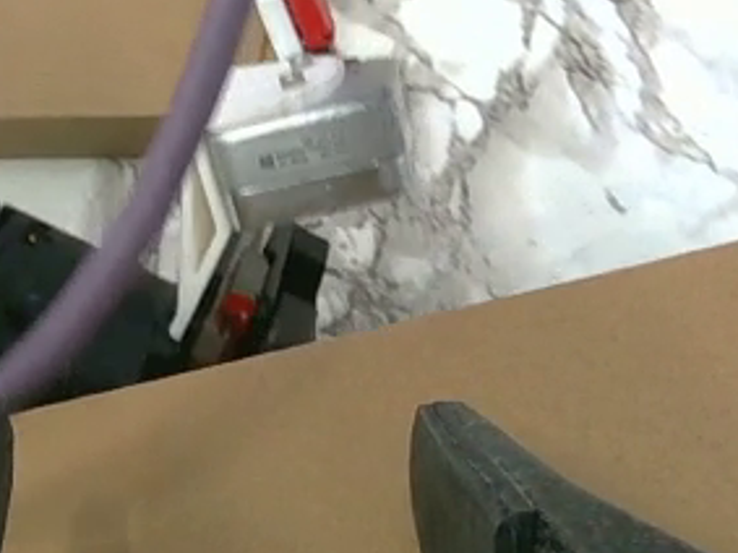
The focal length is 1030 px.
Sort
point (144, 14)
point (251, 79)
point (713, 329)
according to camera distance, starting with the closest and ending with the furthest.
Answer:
point (713, 329), point (251, 79), point (144, 14)

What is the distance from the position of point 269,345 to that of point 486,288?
0.13 meters

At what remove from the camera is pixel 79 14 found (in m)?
0.41

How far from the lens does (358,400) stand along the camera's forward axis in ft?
0.54

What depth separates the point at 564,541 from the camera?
0.09 m

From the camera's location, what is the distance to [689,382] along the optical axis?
0.504ft

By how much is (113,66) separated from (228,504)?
0.910ft

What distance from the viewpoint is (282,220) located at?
234mm

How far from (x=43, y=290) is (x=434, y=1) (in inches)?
8.60

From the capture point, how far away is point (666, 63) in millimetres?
374

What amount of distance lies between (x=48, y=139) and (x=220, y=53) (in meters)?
0.27

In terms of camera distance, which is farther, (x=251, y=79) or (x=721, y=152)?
(x=721, y=152)

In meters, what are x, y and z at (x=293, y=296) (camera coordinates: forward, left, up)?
(0.279, 0.021, -0.005)

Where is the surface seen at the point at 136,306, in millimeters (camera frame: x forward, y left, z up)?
(253, 58, -7)

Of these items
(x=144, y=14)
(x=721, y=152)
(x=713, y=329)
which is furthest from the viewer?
(x=144, y=14)

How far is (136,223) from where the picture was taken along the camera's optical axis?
6.56 inches

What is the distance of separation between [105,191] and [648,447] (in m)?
0.31

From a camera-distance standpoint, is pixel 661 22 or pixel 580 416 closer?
pixel 580 416

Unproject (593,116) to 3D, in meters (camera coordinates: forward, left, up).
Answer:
(0.374, -0.078, 0.057)

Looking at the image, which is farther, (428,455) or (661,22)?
(661,22)

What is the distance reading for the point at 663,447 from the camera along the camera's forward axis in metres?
0.15

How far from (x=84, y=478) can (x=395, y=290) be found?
211mm

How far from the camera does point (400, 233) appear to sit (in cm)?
37.5
